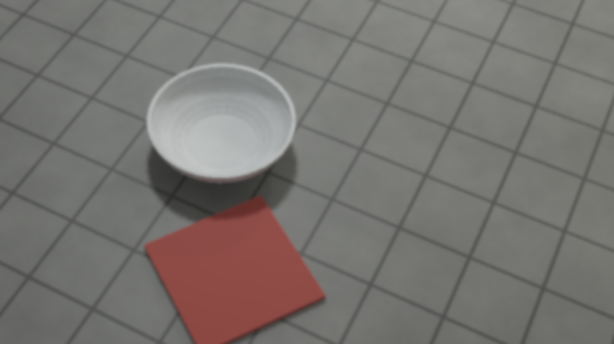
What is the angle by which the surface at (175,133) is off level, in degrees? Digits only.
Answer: 34
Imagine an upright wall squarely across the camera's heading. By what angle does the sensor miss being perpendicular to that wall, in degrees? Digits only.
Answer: 37
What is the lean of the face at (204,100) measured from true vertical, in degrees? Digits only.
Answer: 54
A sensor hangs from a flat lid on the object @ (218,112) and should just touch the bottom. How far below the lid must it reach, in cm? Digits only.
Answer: 2.9
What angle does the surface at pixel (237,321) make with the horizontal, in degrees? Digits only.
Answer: 0
